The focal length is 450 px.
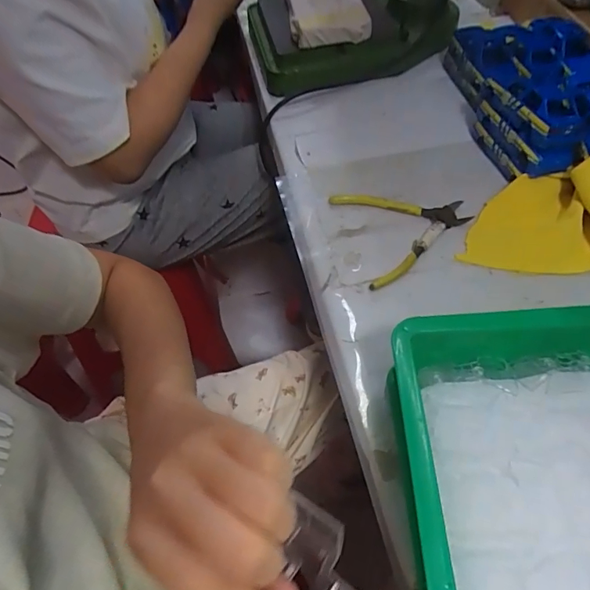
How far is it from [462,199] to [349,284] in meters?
0.17

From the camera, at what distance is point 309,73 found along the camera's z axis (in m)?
0.64

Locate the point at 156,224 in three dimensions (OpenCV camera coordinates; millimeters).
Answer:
(-216, -109, 704)

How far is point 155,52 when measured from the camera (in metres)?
0.56

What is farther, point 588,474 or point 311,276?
point 311,276

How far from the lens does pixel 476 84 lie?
0.60 m

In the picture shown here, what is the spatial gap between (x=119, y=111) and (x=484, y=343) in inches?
17.70

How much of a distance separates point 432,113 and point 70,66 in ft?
1.47

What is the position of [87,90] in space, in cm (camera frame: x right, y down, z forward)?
(-21.9, -21.5, 47.5)

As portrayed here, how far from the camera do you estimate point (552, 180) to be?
0.51 meters

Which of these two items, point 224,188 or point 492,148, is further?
point 224,188

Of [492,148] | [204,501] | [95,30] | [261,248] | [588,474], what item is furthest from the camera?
[261,248]

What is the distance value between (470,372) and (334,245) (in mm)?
202

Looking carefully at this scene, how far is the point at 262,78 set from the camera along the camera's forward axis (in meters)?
0.67

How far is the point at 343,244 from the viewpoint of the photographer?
1.619 feet

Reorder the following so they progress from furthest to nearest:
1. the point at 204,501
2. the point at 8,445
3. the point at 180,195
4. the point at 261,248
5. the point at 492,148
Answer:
the point at 261,248 → the point at 180,195 → the point at 492,148 → the point at 8,445 → the point at 204,501

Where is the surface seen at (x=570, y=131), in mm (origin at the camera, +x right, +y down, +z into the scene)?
(293, -174, 480)

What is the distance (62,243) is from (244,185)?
0.39 m

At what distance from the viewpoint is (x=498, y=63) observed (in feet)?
1.96

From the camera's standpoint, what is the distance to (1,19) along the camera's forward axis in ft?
1.33

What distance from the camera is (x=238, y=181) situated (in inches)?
27.63

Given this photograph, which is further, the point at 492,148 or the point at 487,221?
the point at 492,148

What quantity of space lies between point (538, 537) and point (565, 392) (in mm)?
110
